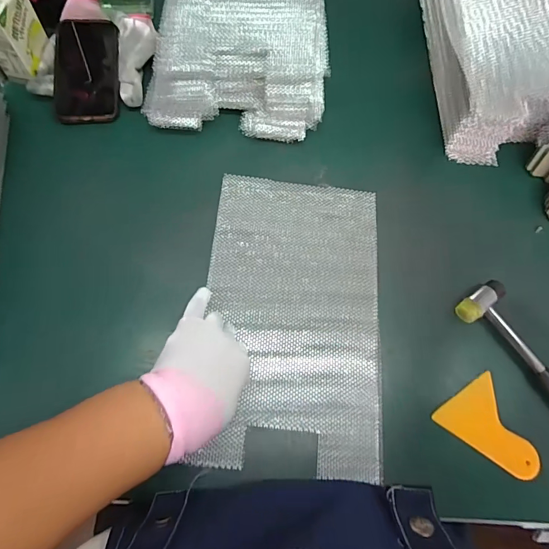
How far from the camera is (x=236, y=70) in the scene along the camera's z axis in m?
0.472

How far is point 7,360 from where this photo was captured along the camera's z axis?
0.408 meters

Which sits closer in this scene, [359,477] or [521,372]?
[359,477]

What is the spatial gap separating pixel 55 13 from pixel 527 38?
646 millimetres

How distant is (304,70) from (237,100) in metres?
0.097

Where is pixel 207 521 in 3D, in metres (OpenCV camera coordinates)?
(-0.044, 0.161, 0.264)

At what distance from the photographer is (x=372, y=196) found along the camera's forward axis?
503 mm

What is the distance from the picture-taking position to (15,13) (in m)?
0.424

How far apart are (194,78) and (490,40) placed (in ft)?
1.261

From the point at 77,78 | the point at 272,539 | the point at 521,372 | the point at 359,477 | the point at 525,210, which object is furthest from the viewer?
the point at 77,78

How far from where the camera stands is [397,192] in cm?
54.3

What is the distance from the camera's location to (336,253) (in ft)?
1.549

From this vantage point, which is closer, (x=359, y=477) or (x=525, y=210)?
(x=359, y=477)

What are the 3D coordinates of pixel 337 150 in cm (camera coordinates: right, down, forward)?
(9.3, -18.4, 56.0)

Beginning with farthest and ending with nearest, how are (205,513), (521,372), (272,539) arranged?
(521,372), (205,513), (272,539)

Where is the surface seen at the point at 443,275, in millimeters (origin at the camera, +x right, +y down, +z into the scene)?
(219, -1, 515)

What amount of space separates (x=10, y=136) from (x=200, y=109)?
255 millimetres

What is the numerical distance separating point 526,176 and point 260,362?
1.453 feet

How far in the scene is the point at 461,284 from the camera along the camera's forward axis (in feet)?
1.655

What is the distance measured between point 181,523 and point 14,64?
55.6 centimetres

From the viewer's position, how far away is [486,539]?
74.7 centimetres

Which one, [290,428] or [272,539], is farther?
[290,428]

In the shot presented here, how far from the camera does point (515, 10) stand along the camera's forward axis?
0.508 meters
